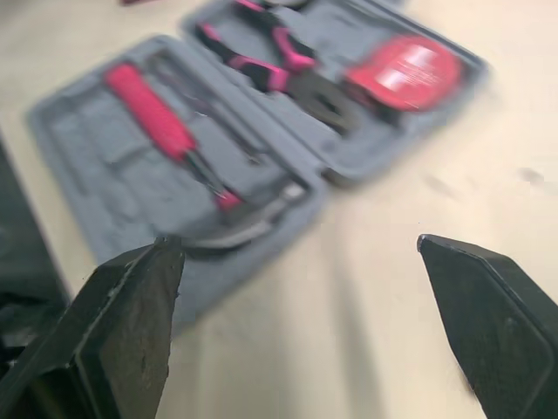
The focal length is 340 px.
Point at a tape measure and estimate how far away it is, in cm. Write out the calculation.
Pixel: (413, 72)
Edge pixels: (368, 105), (446, 47)
Span in pixels = √((446 − 368)² + (105 − 47)²) = 97 px
Physical span ≈ 6.2 cm
Depth = focal length × physical span ÷ span in pixels = 340 × 6.2 ÷ 97 = 21.7 cm
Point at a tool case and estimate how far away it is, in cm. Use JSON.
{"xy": [128, 195], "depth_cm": 21.1}
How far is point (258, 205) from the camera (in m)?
0.199
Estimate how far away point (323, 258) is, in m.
0.191
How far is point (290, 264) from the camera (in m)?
0.191
